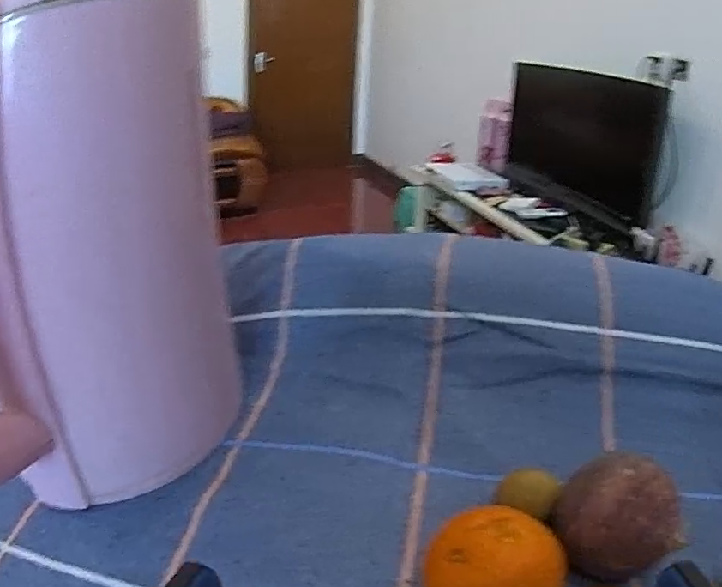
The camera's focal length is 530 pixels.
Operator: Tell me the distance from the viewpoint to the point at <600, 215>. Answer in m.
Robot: 1.523
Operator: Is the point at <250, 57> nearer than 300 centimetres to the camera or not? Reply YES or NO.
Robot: NO.
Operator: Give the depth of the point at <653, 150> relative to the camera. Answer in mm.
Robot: 1320
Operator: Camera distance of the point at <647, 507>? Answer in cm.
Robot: 14.8
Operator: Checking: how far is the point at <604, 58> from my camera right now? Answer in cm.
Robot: 163.7
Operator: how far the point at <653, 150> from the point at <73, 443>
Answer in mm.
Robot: 1555
